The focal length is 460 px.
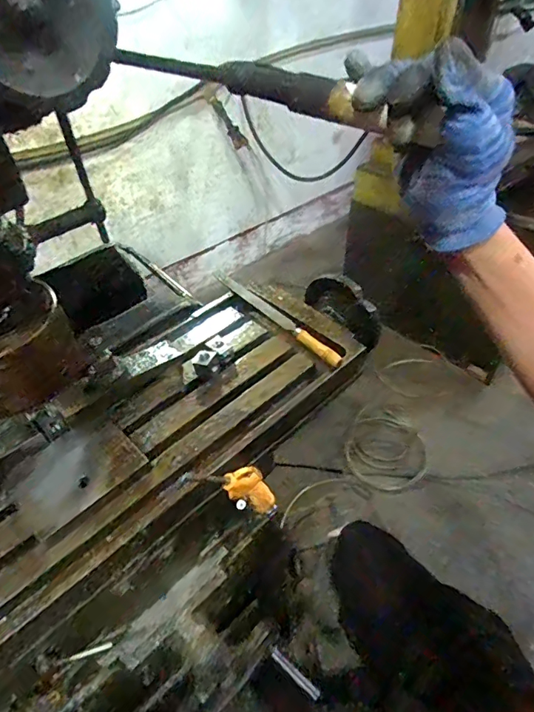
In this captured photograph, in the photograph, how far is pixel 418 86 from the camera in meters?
0.248

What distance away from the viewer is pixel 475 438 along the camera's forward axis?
1652 millimetres

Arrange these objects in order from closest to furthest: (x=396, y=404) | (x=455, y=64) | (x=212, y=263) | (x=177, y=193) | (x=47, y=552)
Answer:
(x=455, y=64) → (x=47, y=552) → (x=396, y=404) → (x=177, y=193) → (x=212, y=263)

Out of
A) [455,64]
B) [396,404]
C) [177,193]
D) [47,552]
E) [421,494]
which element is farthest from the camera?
[177,193]

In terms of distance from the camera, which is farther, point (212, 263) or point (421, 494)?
point (212, 263)

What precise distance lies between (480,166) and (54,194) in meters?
1.543

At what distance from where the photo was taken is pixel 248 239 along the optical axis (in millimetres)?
2265

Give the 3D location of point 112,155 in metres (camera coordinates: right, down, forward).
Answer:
(-0.546, -0.707, 1.633)

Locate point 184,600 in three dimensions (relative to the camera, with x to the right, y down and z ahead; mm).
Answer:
(-106, 314, 595)

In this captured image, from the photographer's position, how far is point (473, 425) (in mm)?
1708

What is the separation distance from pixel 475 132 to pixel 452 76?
3.1 centimetres

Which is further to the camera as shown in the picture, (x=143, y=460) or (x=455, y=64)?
(x=143, y=460)

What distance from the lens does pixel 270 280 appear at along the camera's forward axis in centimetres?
248.7

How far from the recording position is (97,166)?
5.364 feet

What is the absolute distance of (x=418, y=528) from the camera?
1400mm

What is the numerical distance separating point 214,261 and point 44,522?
1.826 m

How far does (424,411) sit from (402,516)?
1.466 feet

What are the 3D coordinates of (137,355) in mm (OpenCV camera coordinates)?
(-168, 0, 599)

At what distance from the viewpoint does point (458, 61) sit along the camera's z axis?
23.0 centimetres

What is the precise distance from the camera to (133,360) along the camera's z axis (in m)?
0.593

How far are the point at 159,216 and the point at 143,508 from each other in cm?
160.0

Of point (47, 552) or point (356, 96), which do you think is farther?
point (47, 552)

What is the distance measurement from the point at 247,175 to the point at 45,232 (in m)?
1.781
